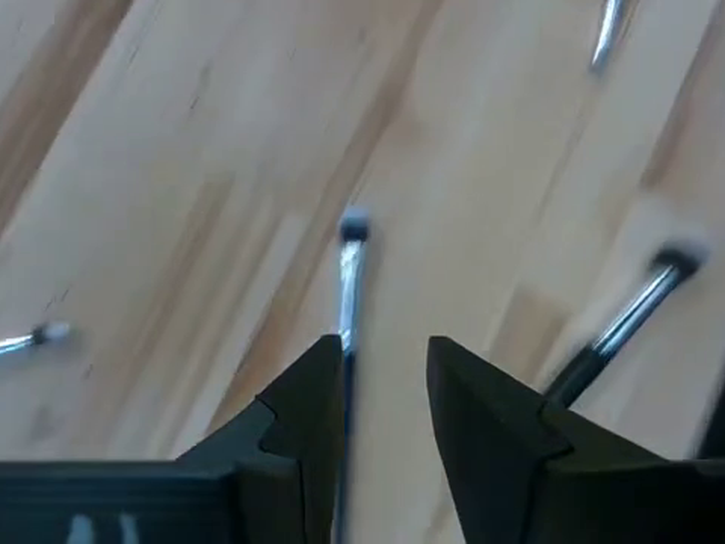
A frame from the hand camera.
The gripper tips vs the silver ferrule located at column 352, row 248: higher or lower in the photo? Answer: lower
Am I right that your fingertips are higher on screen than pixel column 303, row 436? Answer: yes
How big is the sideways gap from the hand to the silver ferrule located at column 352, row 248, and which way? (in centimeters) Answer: left by 0.9 centimetres
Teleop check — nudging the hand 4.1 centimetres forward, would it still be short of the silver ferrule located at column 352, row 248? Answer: yes
